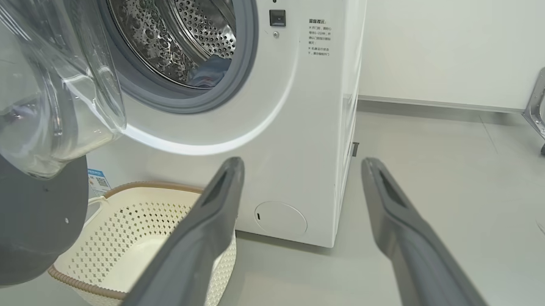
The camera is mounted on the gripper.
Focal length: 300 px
1. How far are the spot at 149,230 and the spot at 298,115 from each other?
(a) 398 mm
(b) 222 mm
(a)
2. What's the camera's distance to the spot at 287,58?
(a) 198 mm
(b) 395 mm
(c) 788 mm
(d) 99 mm
(b)
3. From the spot at 287,58, how far is the spot at 538,288?
(a) 575 mm
(b) 359 mm
(c) 140 mm
(d) 225 mm
(a)
4. How far is the spot at 298,115 from me, looking through this camera?
(a) 287 mm
(b) 422 mm
(b)
5. Estimate the camera's range to the spot at 149,230.
(a) 1013 mm
(b) 610 mm
(b)
6. Range to the spot at 387,278?
(a) 369 mm
(b) 517 mm
(b)
7. Compute the depth of the spot at 414,77 in camera coordinates.
(a) 464 mm
(b) 897 mm
(c) 240 mm
(d) 124 mm
(b)
